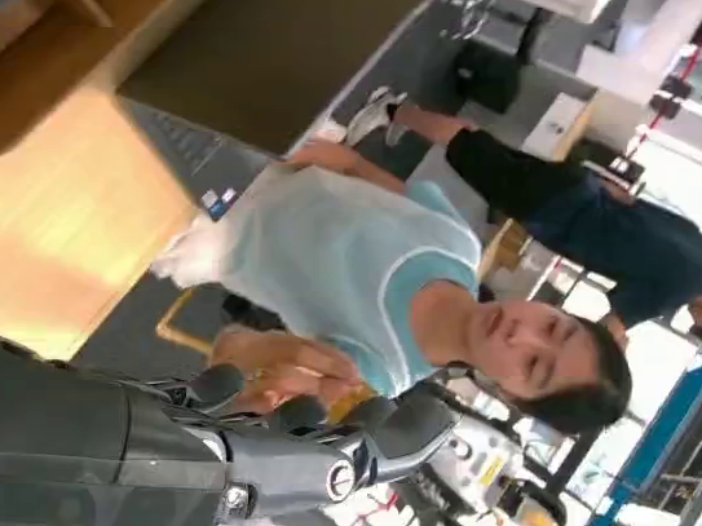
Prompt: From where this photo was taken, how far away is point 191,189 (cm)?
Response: approximately 62.6 centimeters

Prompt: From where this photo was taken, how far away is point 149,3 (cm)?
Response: approximately 30.5 centimeters

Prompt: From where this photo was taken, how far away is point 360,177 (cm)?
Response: approximately 108.3 centimeters

